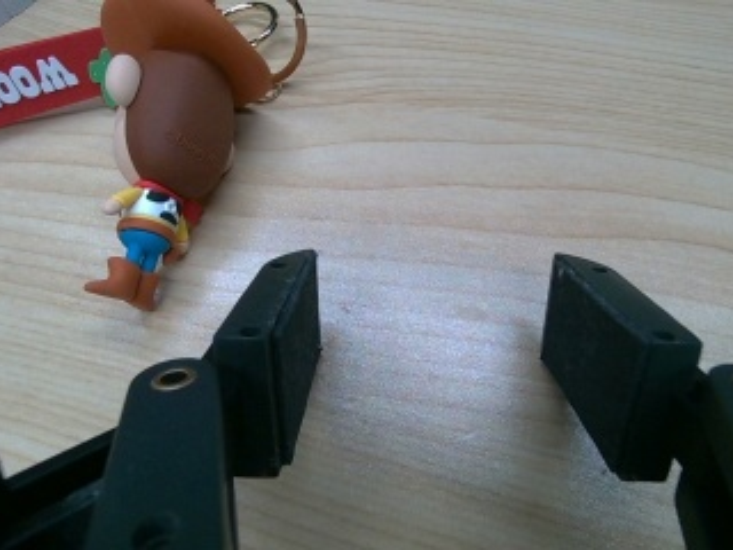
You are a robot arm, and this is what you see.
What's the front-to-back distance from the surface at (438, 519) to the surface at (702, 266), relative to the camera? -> Taking the surface at (438, 519) as the reference, the surface at (702, 266) is farther away by 0.024 m.
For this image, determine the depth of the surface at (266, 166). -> From the viewpoint of this photo, the surface at (266, 166) is 0.136 m away.
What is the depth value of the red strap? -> The red strap has a depth from the camera of 0.135 m.
